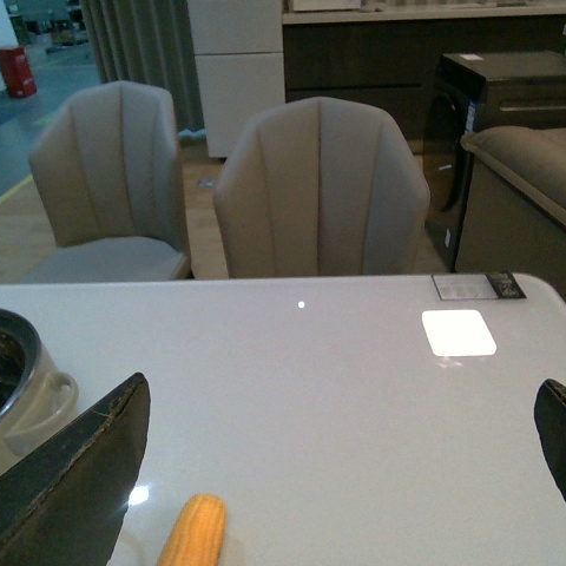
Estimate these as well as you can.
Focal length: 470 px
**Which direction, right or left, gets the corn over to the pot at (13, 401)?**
left

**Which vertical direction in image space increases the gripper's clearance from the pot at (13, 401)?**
up

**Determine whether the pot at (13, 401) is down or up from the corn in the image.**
up

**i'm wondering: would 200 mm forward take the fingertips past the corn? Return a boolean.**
true

